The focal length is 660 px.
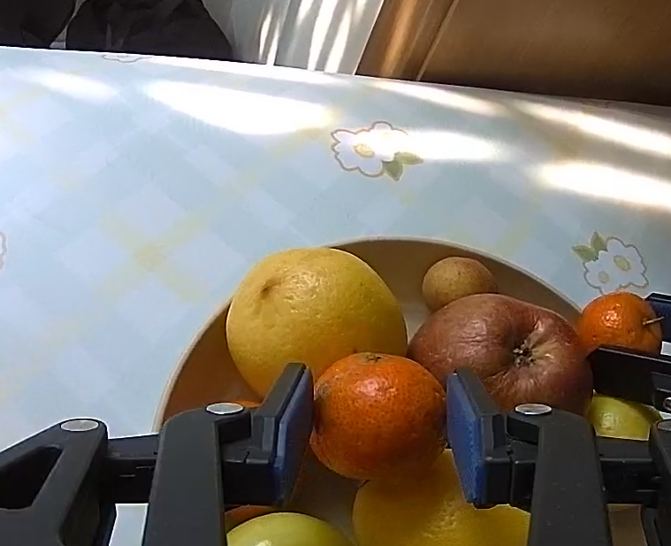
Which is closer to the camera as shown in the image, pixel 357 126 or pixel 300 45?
pixel 357 126

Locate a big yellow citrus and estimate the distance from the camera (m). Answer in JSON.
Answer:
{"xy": [314, 320], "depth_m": 0.193}

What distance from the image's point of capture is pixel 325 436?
6.04 inches

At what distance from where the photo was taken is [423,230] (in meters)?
0.300

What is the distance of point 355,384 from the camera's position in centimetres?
15.3

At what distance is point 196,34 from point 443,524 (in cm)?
89.4

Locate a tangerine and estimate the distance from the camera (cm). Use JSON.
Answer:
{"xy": [377, 413], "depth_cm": 14.8}

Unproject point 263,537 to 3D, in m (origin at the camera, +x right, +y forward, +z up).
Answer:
(-0.020, 0.168, -0.071)

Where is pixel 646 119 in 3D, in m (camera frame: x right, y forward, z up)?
(0.214, 0.413, 0.104)

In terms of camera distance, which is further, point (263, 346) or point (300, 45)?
point (300, 45)

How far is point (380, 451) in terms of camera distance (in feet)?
0.485

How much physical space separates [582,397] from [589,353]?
0.022 m

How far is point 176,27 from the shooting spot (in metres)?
0.911

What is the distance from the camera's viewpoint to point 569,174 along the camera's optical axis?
351 millimetres

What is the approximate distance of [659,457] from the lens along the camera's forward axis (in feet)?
0.292

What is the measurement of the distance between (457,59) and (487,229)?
0.137 metres

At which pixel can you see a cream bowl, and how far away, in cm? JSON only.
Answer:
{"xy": [389, 251], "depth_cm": 25.4}

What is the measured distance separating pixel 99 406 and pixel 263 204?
0.114 m

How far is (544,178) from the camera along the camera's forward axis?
34.4cm

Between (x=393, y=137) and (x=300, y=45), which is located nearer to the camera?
(x=393, y=137)
